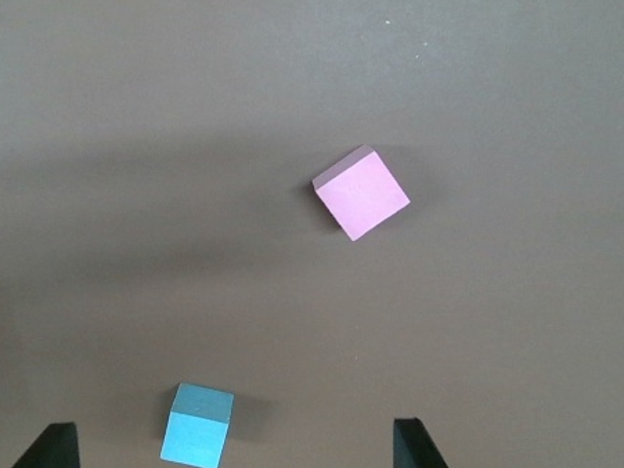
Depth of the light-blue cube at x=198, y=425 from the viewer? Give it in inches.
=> 21.3
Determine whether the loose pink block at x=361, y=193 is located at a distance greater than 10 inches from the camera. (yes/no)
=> Yes
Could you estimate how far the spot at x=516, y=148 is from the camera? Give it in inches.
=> 21.2
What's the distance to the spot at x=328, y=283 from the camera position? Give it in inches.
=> 22.3
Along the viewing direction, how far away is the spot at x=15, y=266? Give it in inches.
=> 21.5
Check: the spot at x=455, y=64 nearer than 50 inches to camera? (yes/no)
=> Yes
